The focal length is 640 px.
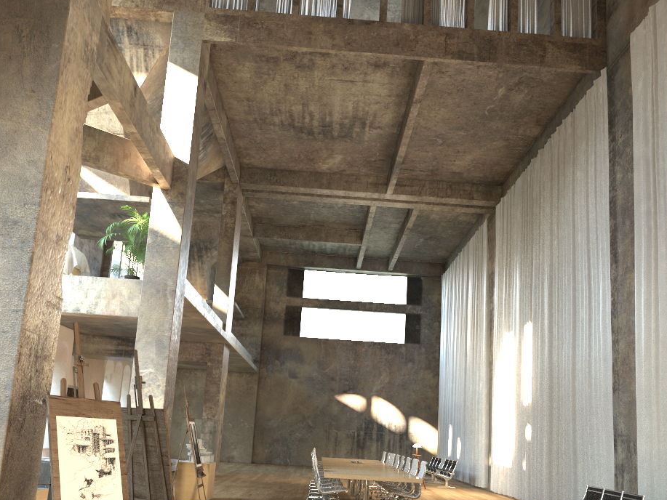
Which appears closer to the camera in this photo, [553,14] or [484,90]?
[553,14]

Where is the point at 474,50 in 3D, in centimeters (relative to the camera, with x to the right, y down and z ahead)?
(279, -391, 1312)

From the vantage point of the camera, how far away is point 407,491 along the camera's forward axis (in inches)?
449

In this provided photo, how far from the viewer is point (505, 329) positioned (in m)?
17.8

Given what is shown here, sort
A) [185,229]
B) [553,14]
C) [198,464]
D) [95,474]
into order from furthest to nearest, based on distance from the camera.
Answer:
[553,14] → [185,229] → [198,464] → [95,474]

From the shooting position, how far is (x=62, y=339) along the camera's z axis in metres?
17.1

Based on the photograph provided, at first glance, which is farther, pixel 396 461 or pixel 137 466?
pixel 396 461

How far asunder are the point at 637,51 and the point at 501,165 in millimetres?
7483

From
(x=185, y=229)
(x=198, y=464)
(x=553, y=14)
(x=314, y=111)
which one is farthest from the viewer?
(x=314, y=111)

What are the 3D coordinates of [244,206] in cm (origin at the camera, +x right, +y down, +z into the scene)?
(-306, -149, 2245)

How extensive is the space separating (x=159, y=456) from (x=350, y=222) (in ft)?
61.1

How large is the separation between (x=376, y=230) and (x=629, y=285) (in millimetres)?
14648

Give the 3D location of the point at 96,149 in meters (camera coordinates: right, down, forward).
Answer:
(-4.06, -1.70, 11.32)

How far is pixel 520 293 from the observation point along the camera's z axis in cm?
1660

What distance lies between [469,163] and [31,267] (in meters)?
15.7

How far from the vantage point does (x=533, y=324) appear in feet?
50.3

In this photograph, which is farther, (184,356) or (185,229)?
(184,356)

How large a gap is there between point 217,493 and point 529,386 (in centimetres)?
774

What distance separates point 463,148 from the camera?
59.0 feet

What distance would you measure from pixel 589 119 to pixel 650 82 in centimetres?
259

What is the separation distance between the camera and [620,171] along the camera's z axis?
39.2ft

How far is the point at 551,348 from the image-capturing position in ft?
46.0

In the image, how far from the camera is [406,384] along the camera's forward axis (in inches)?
1091
